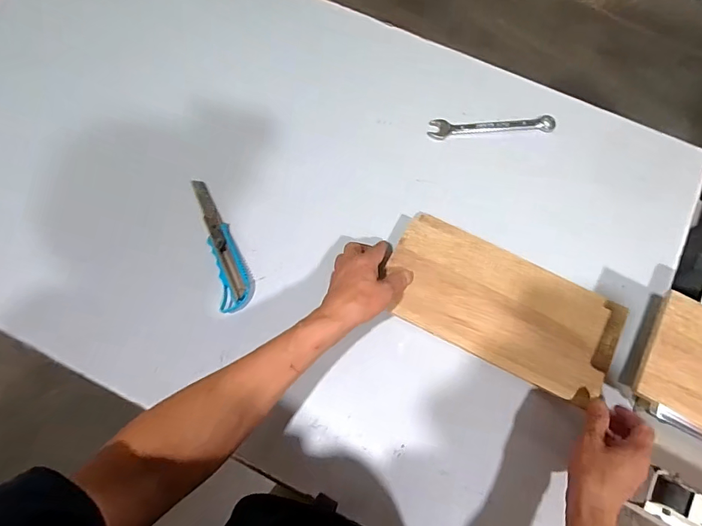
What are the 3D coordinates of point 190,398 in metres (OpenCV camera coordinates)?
(-0.147, 0.128, 0.415)

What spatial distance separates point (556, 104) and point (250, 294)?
555 mm

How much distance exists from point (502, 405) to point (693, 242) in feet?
1.554

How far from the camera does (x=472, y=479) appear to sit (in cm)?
50.3

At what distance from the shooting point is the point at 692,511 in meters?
0.393

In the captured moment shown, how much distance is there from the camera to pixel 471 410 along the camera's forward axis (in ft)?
1.741

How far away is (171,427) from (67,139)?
0.717m

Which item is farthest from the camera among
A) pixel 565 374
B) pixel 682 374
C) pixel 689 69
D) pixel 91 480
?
pixel 689 69

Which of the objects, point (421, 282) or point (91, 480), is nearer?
point (91, 480)

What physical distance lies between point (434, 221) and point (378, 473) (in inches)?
13.29

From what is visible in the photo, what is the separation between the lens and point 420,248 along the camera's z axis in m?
0.574

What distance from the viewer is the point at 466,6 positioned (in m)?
2.099

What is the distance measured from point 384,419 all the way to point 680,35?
2340 millimetres

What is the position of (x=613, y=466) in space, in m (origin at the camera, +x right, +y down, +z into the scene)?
(0.261, 0.203, 0.391)

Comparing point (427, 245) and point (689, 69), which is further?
point (689, 69)

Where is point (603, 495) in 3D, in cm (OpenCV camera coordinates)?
(24.4, 22.5, 38.0)

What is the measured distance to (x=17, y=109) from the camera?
33.08 inches

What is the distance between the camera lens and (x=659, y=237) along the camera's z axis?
23.37 inches

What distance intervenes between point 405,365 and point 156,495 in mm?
301

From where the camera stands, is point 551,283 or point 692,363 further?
point 551,283

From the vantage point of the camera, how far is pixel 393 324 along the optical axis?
1.864 ft

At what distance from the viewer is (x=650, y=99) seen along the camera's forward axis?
1616 mm

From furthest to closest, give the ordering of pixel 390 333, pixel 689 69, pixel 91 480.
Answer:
pixel 689 69 → pixel 390 333 → pixel 91 480
